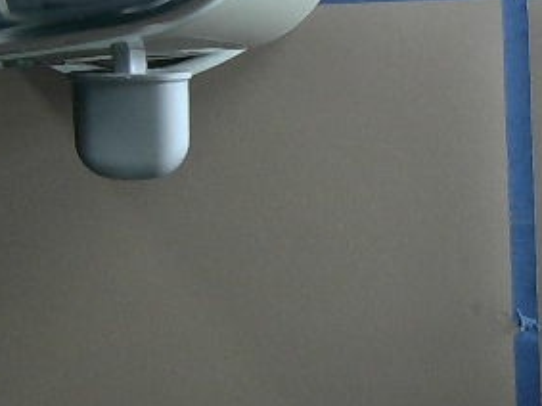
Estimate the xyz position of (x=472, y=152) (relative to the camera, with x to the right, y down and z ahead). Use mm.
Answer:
(79, -19, 343)

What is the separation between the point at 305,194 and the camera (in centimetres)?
35.3

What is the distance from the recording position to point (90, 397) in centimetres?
37.5

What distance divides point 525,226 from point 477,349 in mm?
53

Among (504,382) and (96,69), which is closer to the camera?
(96,69)

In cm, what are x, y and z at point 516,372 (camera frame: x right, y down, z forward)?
(9.8, 6.8, 35.5)

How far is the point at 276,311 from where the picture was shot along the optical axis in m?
0.362

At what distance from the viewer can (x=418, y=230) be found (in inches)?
13.79

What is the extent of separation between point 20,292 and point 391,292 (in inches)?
5.79

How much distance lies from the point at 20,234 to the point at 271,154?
0.341 feet

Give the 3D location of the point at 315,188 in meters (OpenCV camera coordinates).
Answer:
(0.017, -0.006, 0.353)

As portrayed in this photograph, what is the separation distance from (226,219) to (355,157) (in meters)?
0.056

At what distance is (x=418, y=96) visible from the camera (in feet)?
1.123

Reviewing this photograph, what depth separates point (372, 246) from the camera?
0.353 metres

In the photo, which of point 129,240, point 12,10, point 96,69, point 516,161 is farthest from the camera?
point 129,240

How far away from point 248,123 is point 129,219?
6.0 centimetres

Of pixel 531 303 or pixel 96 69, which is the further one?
pixel 531 303

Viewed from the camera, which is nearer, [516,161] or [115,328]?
[516,161]

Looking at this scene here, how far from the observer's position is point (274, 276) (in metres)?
0.360

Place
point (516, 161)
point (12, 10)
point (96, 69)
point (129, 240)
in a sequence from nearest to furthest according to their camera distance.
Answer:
point (12, 10)
point (96, 69)
point (516, 161)
point (129, 240)

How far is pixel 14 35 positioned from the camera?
0.558 feet

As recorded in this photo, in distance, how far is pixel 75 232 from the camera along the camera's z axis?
36.6cm
